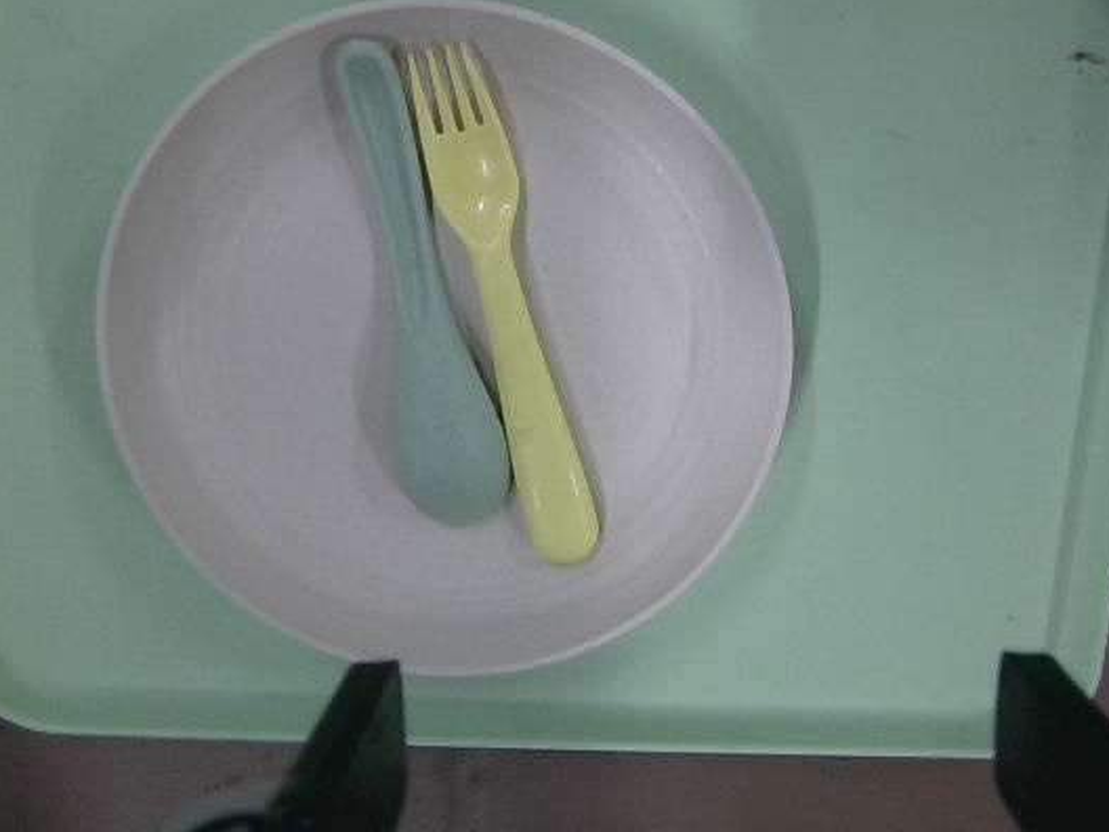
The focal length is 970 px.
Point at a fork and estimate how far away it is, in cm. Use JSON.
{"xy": [465, 148], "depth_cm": 28.2}
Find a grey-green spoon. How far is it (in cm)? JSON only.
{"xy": [446, 442], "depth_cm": 30.0}
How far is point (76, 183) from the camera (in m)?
0.29
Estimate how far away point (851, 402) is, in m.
0.31
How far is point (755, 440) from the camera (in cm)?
29.9
